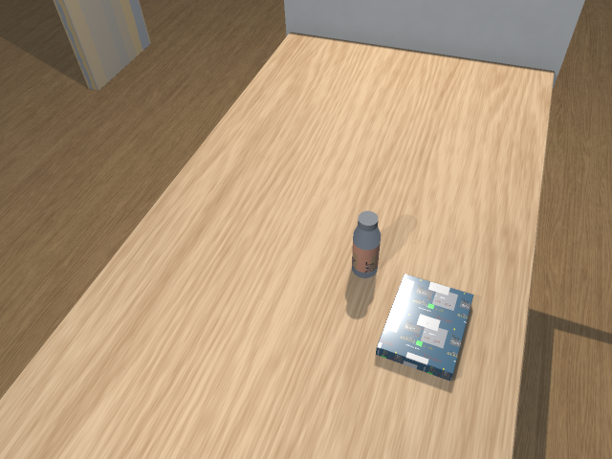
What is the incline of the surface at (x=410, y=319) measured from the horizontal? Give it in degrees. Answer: About 0 degrees.
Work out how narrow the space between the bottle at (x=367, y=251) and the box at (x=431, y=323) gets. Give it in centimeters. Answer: About 4.5 centimeters.
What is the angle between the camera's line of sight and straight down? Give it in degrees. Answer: About 42 degrees.
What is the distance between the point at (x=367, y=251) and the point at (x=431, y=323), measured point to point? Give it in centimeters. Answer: About 14.2 centimeters.
